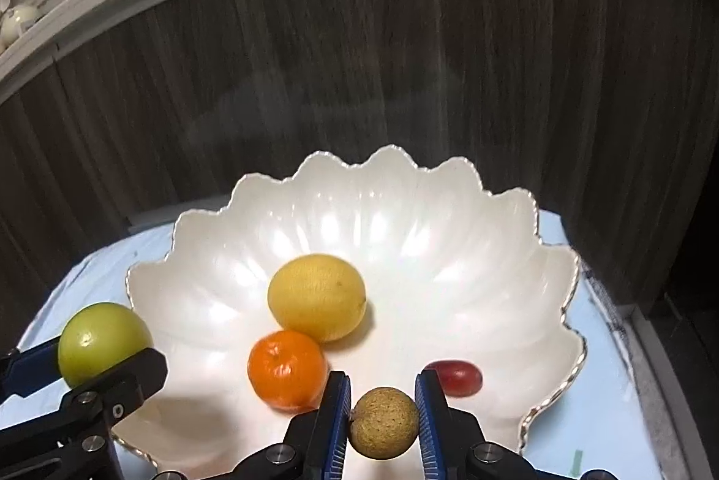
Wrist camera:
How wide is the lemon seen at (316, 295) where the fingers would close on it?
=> Looks like 6.0 centimeters.
